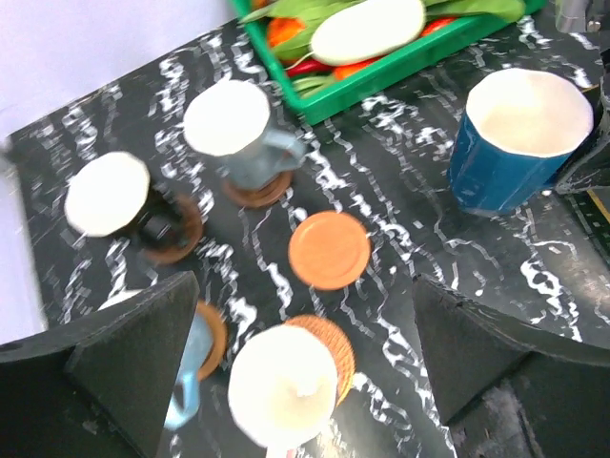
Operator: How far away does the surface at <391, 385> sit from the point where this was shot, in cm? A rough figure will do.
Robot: Estimated at 37 cm.
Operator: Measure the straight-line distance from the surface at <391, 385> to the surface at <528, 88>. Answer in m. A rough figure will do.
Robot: That's roughly 0.29 m.
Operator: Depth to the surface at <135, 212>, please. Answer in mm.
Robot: 345 mm.
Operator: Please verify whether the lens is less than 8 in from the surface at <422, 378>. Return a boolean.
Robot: False
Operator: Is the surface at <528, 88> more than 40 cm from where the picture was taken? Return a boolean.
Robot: False
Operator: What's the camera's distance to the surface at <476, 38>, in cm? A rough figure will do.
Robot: Maybe 46 cm.
